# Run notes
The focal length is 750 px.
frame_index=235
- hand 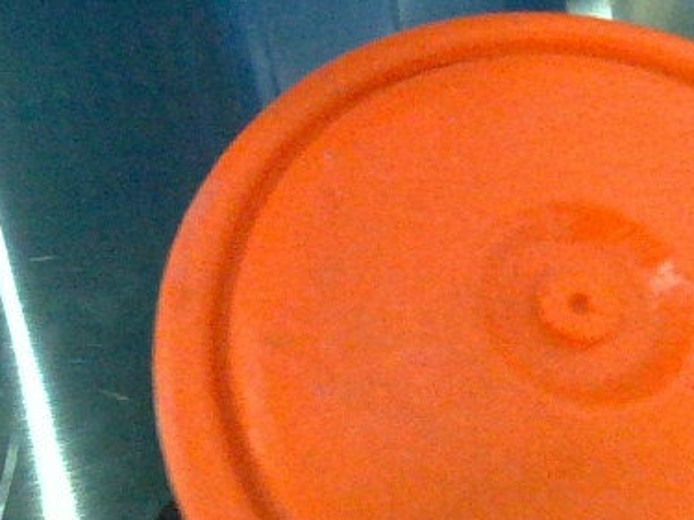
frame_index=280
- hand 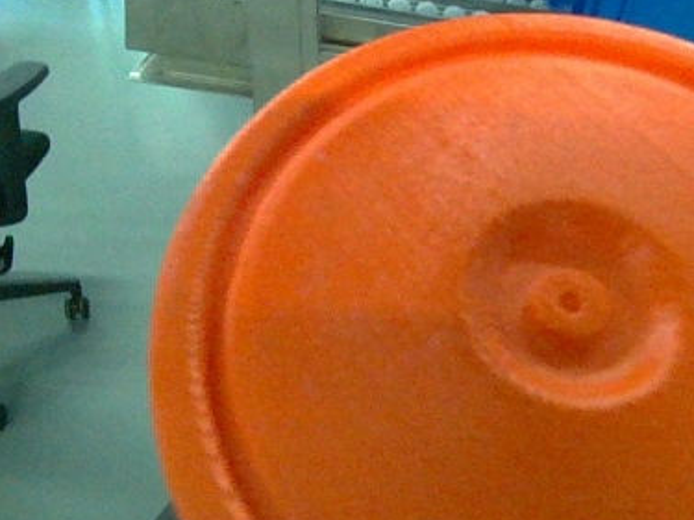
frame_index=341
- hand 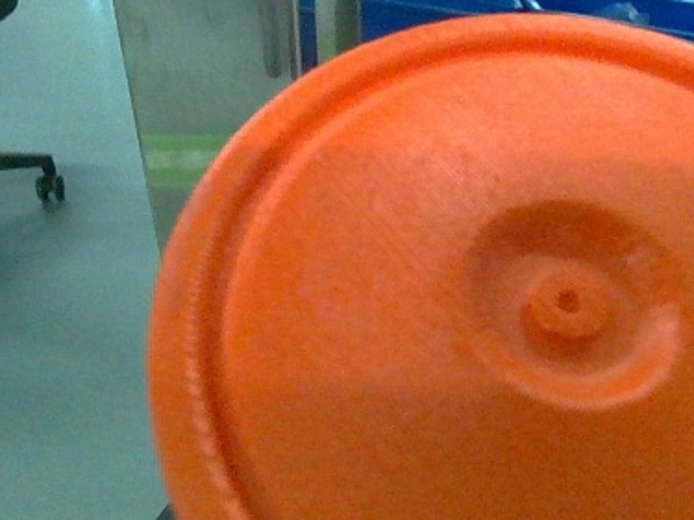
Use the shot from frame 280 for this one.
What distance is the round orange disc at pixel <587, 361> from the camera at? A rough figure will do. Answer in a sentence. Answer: The round orange disc at pixel <587, 361> has a depth from the camera of 0.07 m.
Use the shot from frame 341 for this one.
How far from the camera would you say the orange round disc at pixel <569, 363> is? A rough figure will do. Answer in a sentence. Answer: The orange round disc at pixel <569, 363> is at a depth of 0.07 m.
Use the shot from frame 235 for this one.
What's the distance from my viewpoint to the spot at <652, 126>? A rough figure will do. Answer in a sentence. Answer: From where the picture was taken, the spot at <652, 126> is about 0.06 m away.
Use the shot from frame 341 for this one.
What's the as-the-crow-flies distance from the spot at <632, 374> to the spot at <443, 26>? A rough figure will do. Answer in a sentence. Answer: Measured in 3D, the distance from the spot at <632, 374> to the spot at <443, 26> is 0.04 m.
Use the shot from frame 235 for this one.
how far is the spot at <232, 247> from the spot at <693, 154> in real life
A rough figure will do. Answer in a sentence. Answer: A straight line from the spot at <693, 154> to the spot at <232, 247> would be 0.04 m long.
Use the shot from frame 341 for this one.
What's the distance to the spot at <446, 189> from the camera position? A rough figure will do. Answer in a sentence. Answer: The distance between the camera and the spot at <446, 189> comes out to 0.07 m.
